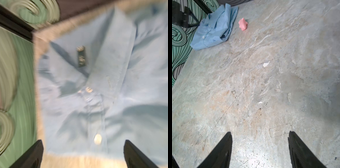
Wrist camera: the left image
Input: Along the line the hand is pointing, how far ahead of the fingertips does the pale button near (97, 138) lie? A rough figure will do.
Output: about 0.04 metres
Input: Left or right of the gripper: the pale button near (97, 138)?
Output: right
